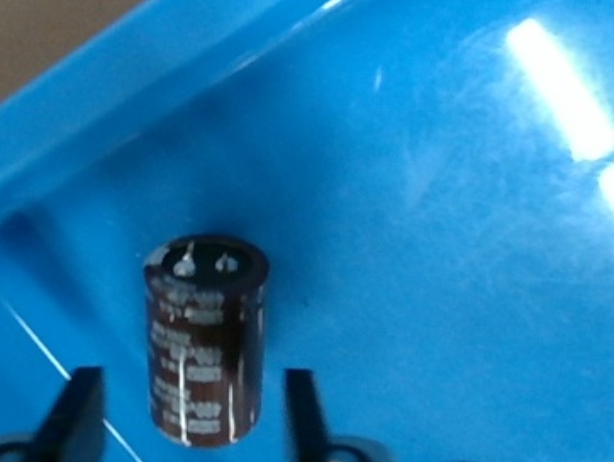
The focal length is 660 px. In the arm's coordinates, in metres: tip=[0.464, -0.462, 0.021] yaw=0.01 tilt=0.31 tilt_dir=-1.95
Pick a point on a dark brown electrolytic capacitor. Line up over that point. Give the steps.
Dark brown electrolytic capacitor: pixel (206, 281)
Going straight down, the gripper lands at: (206, 366)
Error right in the picture: about 0.009 m
Error up in the picture: about 0.052 m
Picture right, in the arm's axes = (cos(yaw), sin(yaw)) = (cos(0.01), sin(0.01)) = (1.000, 0.010)
Picture up, in the arm's axes = (-sin(yaw), cos(yaw)) = (-0.010, 1.000)
Move = error right * picture right + error up * picture up = 0.009 * (1.000, 0.010) + 0.052 * (-0.010, 1.000) = (0.008, 0.052) m
New position = tip + move = (0.464, -0.462) + (0.008, 0.052) = (0.472, -0.410) m
Distance to move = sqrt(0.008^2 + 0.052^2) = 0.053 m
Lined up already (within 0.02 m)? 0.053 >= 0.02, so no
